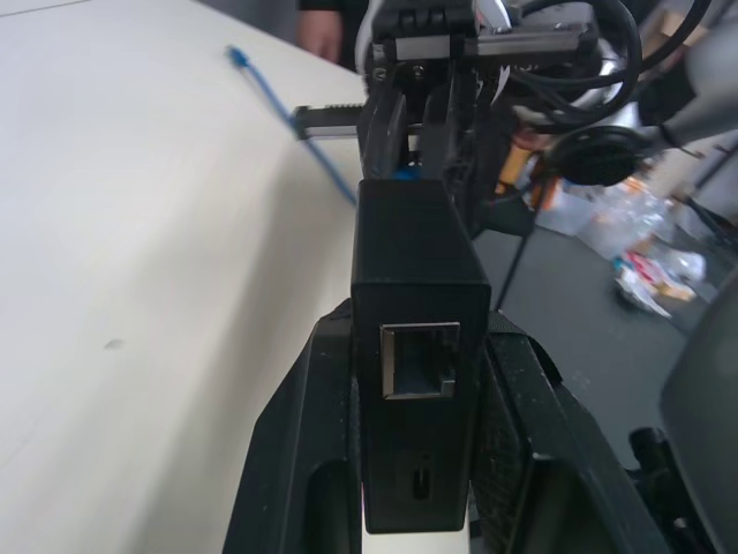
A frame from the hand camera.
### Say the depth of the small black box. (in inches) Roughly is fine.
3 inches

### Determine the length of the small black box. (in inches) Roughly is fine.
3 inches

